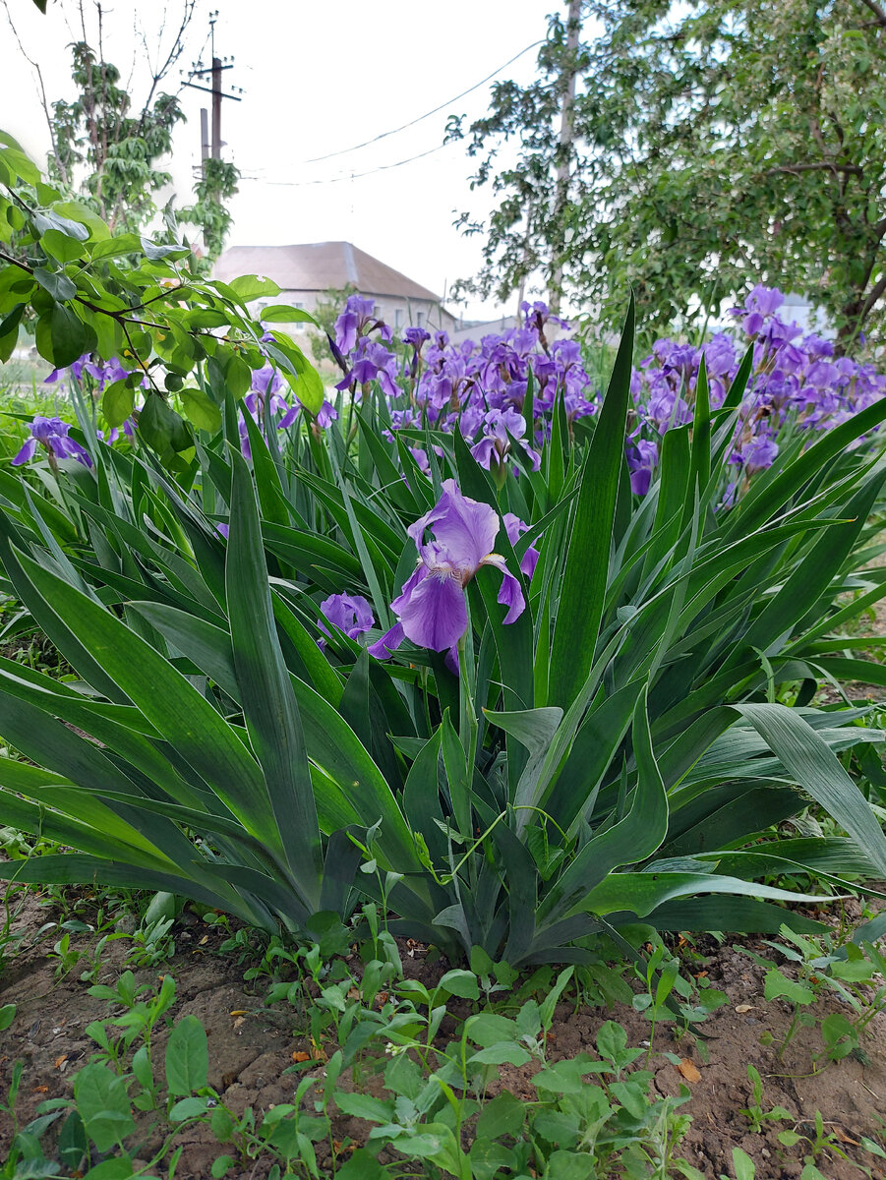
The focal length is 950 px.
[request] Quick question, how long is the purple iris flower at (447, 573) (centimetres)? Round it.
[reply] 12
